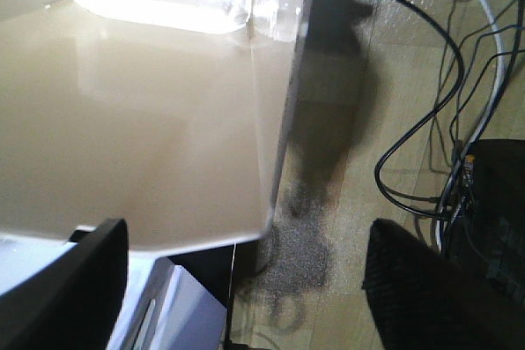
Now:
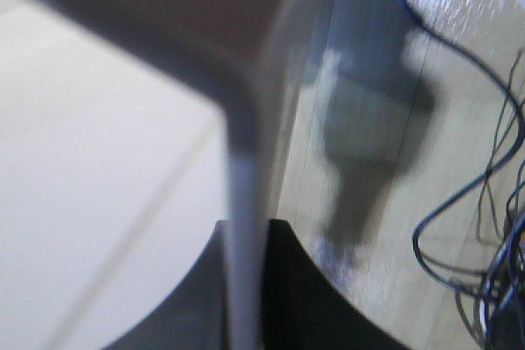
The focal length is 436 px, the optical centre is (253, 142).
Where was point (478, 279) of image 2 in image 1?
[433, 204]
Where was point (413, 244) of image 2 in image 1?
[375, 178]
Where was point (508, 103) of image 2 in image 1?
[449, 46]
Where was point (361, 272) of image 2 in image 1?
[332, 208]
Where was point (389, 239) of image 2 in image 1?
[355, 176]
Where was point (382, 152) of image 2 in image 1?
[345, 98]
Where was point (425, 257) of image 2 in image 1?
[386, 189]
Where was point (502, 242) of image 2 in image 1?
[451, 169]
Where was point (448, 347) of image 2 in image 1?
hidden
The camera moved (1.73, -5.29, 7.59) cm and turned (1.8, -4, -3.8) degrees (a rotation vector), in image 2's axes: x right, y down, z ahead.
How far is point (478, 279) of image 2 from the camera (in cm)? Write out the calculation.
In image 1: (433, 204)
Lens distortion: small
With the camera's turn undone = (433, 204) rotated by (-1.8, 4, 3.8) degrees = (466, 234)
Parallax in y = 234 − 279 = -45 px
Pixels from centre = 234 − 142 = 92 px
Depth = (focal length × move down − pixels from centre × move ahead) / parallax = (436 × (-5.29) − 92 × 7.59) / (-45) = (-2306.44 − 698.28) / (-45) = -3004.72 / (-45) = 66.8 cm
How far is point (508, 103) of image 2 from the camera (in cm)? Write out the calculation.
In image 1: (449, 46)
Lens distortion: small
With the camera's turn undone = (449, 46) rotated by (-1.8, 4, 3.8) degrees = (491, 72)
Parallax in y = 72 − 103 = -31 px
Pixels from centre = 72 − 142 = -70 px
Depth = (focal length × move down − pixels from centre × move ahead) / parallax = (436 × (-5.29) − (-70) × 7.59) / (-31) = (-2306.44 − (-531.3)) / (-31) = -1775.14 / (-31) = 57.3 cm
